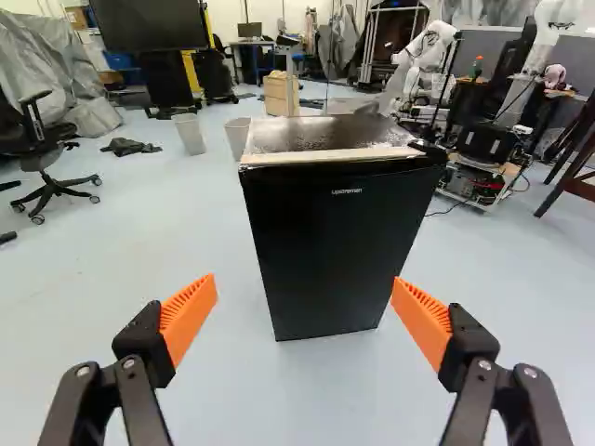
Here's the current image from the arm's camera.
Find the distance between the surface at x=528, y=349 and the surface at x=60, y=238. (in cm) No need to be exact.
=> 275 cm.
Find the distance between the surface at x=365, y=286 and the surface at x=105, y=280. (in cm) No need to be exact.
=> 139 cm.
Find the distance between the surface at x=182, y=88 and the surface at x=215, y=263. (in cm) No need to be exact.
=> 396 cm.
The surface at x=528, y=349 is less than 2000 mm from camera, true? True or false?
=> True.
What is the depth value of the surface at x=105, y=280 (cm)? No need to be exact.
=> 120 cm.
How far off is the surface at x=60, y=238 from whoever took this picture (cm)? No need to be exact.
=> 147 cm.
